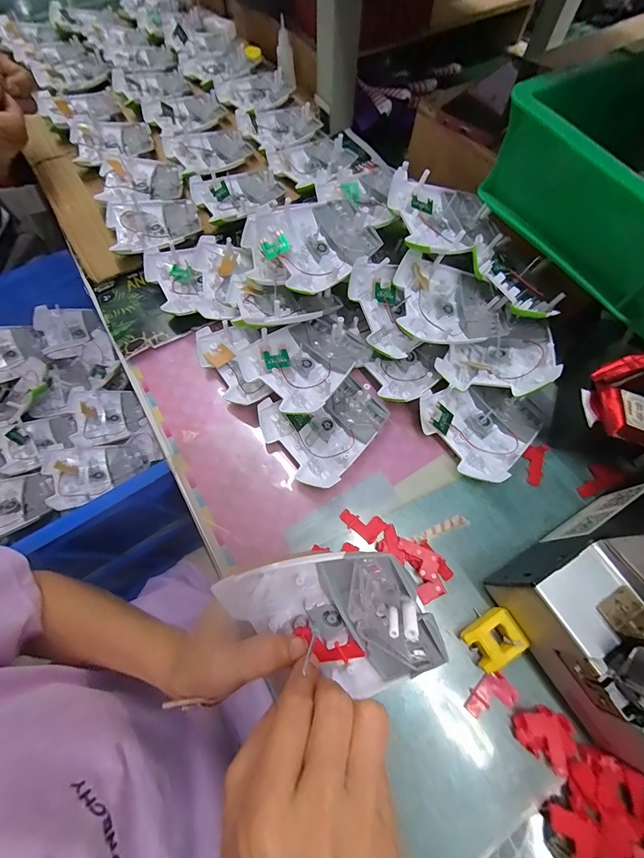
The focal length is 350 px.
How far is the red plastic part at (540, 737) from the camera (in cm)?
24.7
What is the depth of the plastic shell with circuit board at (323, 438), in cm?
33.3
